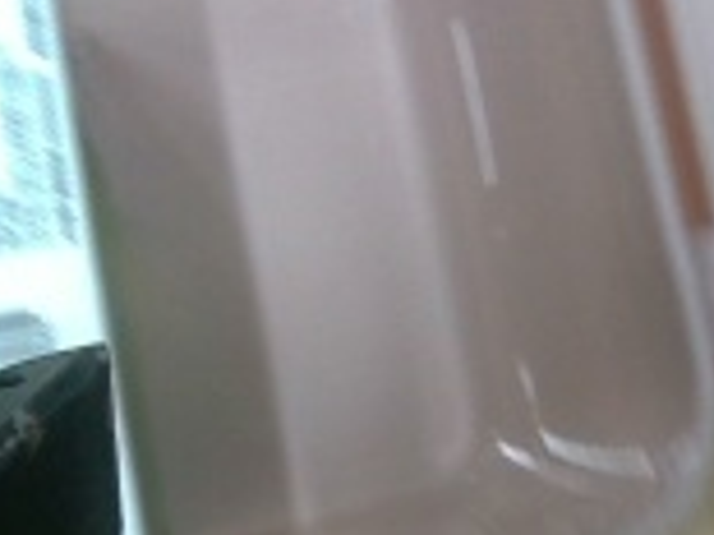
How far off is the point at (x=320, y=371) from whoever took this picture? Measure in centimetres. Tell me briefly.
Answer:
The estimated depth of the point at (x=320, y=371) from the camera is 27.2 centimetres.
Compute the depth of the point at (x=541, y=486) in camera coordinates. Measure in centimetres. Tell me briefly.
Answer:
From the viewpoint of this photo, the point at (x=541, y=486) is 27.0 centimetres away.
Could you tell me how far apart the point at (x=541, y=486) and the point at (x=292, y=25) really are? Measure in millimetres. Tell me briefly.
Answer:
The point at (x=292, y=25) lies at a distance from the point at (x=541, y=486) of about 145 millimetres.
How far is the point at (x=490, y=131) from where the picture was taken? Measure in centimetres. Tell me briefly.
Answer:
The camera is separated from the point at (x=490, y=131) by 27.4 centimetres.
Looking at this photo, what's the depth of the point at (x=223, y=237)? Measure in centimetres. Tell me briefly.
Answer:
Looking through the camera, the point at (x=223, y=237) is about 27.6 centimetres away.
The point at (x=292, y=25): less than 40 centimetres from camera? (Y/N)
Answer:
Y
